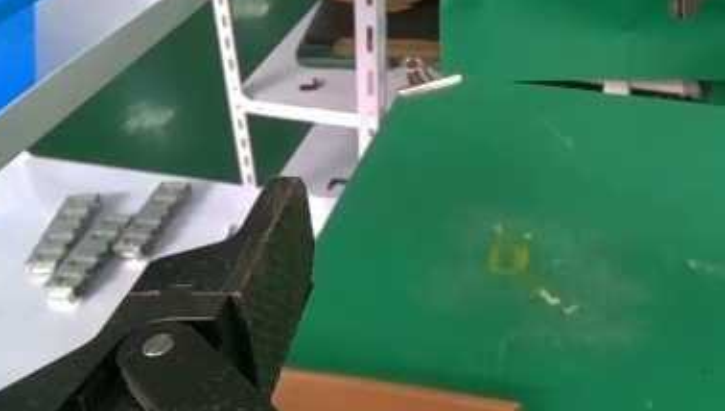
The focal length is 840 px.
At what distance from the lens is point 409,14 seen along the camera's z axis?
69.85 inches

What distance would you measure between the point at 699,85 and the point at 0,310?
113.3 cm

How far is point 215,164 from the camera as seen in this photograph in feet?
7.55

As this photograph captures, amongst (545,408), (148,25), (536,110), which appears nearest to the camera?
(148,25)

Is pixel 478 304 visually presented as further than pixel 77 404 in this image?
Yes

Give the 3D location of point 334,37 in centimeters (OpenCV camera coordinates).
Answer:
(-6.1, -41.4, 207.4)

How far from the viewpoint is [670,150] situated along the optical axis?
0.81 meters

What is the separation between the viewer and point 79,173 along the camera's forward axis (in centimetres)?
103.5

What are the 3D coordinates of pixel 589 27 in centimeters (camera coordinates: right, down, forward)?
(39.5, -30.9, 139.5)

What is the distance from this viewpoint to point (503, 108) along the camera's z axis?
0.89 meters

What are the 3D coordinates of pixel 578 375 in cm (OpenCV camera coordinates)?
(15.7, 12.3, 59.7)

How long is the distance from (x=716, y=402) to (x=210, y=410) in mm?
548

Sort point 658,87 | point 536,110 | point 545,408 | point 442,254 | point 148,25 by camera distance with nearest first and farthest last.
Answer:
point 148,25
point 545,408
point 442,254
point 536,110
point 658,87

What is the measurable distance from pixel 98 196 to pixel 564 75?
821 millimetres

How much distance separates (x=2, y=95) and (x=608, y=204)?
535 mm

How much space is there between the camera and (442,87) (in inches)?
36.91

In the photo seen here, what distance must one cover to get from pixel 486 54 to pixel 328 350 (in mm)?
927

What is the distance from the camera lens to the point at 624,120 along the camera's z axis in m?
0.86

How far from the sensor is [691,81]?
55.08 inches

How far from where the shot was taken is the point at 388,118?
88.7 cm

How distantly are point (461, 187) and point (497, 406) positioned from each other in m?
0.31

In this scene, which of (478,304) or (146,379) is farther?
(478,304)

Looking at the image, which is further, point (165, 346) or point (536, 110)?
point (536, 110)
